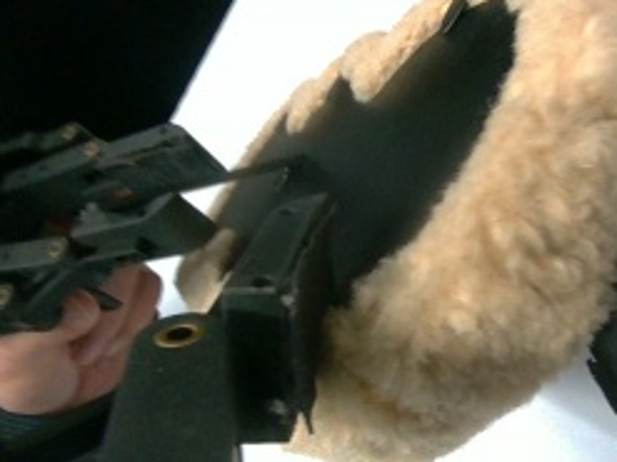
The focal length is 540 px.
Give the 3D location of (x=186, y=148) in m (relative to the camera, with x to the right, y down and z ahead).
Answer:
(-0.039, -0.027, 0.186)

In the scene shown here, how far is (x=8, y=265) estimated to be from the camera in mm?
197

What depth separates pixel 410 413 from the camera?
99 mm

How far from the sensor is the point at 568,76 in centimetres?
8.5

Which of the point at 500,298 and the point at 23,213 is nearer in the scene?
the point at 500,298

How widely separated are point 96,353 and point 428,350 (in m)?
0.214

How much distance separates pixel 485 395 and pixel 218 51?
48.4 cm

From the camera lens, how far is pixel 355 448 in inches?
4.21

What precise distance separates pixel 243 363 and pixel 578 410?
121mm

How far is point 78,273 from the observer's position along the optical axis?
194 millimetres

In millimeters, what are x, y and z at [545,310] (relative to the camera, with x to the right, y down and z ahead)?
(41, 14, 88)

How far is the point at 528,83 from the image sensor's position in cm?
9.1

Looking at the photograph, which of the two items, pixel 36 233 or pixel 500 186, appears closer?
pixel 500 186

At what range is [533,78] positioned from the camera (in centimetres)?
9.0

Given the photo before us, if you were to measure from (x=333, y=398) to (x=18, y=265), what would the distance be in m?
0.135

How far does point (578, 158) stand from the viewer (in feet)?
0.271

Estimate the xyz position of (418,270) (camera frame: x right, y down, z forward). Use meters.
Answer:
(0.020, 0.007, 0.098)

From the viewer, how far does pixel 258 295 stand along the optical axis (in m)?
0.070

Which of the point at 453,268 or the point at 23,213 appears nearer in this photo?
the point at 453,268

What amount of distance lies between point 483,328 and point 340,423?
0.034 m
